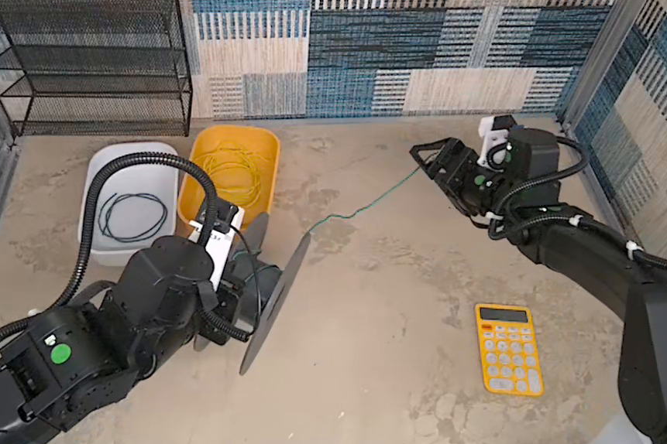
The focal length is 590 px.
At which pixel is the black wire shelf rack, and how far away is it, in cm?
(75, 48), 112.3 cm
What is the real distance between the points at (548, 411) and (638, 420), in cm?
37.9
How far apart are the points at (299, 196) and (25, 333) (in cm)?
70.6
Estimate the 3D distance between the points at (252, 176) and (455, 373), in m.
0.49
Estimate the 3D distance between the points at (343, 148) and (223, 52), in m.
0.32
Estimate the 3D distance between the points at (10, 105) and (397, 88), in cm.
80.8
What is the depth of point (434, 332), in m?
0.94
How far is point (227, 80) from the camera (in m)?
1.20
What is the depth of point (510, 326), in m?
0.92
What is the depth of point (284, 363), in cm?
90.5
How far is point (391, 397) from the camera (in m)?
0.87
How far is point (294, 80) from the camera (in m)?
1.21
